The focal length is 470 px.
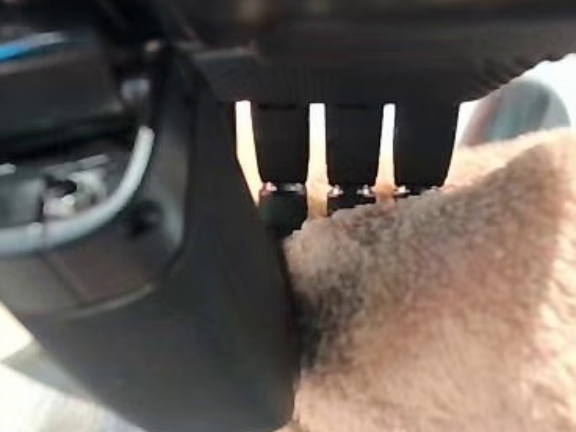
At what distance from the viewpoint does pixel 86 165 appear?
58mm

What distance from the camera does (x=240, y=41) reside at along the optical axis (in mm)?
58

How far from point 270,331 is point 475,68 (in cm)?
5.4

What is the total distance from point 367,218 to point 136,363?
52 millimetres

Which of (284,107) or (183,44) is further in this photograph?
(284,107)

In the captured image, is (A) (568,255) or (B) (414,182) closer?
(A) (568,255)

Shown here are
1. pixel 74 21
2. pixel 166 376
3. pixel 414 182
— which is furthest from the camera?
pixel 414 182

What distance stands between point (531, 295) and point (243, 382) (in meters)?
0.052

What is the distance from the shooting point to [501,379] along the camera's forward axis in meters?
0.079

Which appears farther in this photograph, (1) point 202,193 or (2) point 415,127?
(2) point 415,127

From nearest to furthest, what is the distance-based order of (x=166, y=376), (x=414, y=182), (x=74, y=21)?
1. (x=74, y=21)
2. (x=166, y=376)
3. (x=414, y=182)

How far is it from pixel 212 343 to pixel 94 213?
2.9 cm

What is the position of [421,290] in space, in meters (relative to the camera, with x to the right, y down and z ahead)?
(0.025, 0.014, 0.087)

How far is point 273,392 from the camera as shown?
88 millimetres

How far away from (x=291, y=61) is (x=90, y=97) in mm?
25

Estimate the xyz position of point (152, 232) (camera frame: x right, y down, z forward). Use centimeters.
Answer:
(-1.6, 0.2, 5.7)

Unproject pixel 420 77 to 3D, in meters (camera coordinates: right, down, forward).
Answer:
(0.021, -0.022, 0.074)

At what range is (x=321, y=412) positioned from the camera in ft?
0.306

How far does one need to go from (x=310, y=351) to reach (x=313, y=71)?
0.179 ft

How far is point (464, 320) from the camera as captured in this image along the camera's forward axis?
0.272 ft

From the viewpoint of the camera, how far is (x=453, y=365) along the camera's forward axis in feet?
0.273

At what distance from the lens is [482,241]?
84mm

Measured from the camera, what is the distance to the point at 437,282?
8.6cm
